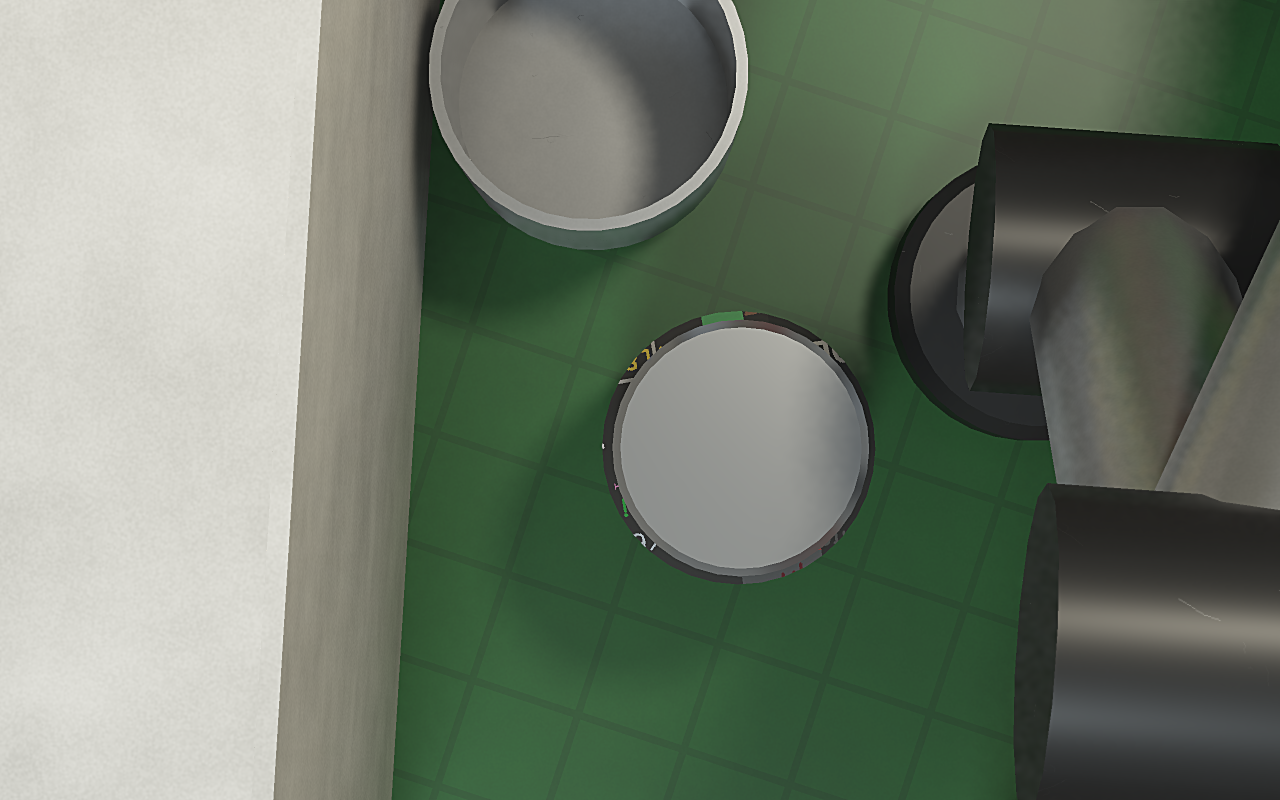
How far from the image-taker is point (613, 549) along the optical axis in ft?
3.139

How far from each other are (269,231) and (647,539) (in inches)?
10.18

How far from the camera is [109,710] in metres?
0.629

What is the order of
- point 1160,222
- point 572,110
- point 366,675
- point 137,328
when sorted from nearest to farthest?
1. point 137,328
2. point 1160,222
3. point 366,675
4. point 572,110

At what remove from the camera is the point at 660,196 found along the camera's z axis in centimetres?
95.4

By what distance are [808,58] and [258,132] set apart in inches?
13.86

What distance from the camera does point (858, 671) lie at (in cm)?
95.6

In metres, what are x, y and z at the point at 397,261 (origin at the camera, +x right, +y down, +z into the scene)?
(-0.061, -0.035, 0.857)

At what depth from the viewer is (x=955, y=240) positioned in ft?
3.027

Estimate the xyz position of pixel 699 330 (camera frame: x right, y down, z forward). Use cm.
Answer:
(1.5, -1.7, 85.3)

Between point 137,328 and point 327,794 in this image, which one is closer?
point 137,328

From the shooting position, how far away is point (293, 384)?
2.065 feet

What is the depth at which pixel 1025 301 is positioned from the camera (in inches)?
29.01

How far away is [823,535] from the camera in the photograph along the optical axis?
851mm

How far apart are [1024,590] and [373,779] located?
0.294 meters

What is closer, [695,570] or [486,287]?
[695,570]

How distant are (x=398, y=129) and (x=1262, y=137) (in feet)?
0.870
